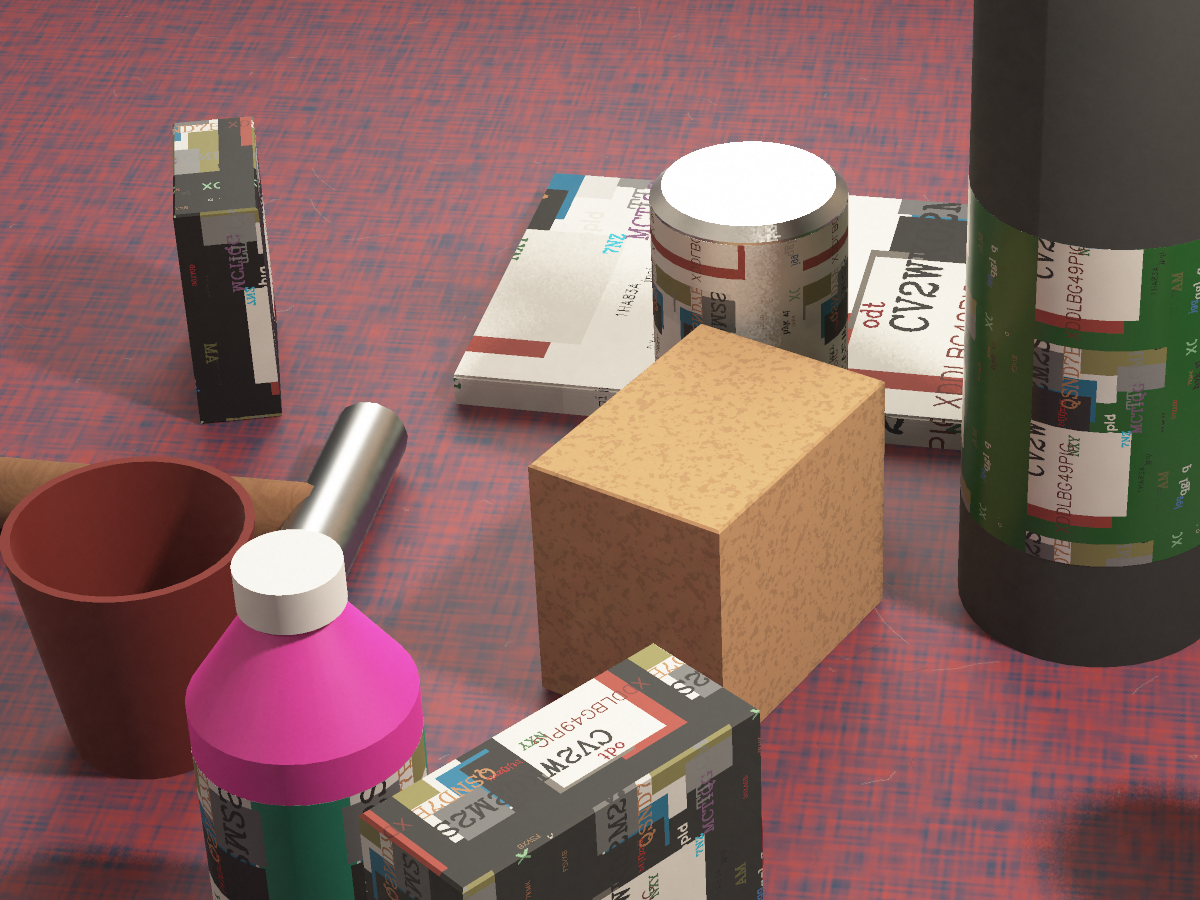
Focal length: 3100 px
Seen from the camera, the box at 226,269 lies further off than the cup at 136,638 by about 177 millimeters.
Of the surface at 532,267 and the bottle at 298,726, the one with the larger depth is the surface at 532,267.
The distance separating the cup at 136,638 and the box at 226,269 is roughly 214 millimeters.
